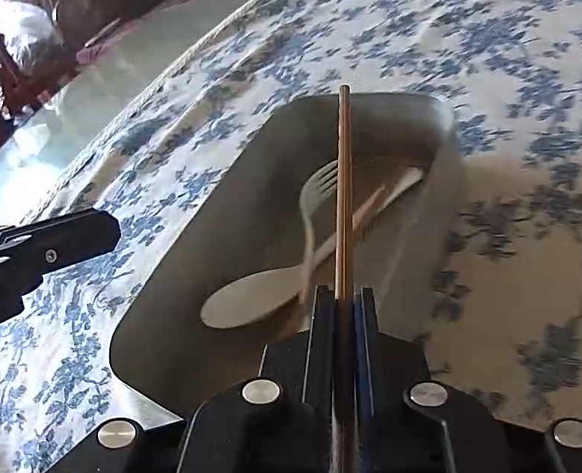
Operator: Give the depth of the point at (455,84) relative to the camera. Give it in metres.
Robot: roughly 0.33 m
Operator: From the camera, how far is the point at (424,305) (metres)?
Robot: roughly 0.21 m
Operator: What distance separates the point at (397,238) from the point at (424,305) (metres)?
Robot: roughly 0.05 m
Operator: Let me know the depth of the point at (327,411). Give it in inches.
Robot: roughly 3 in
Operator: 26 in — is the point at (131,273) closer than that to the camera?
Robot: yes
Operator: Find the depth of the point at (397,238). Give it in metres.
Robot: roughly 0.25 m
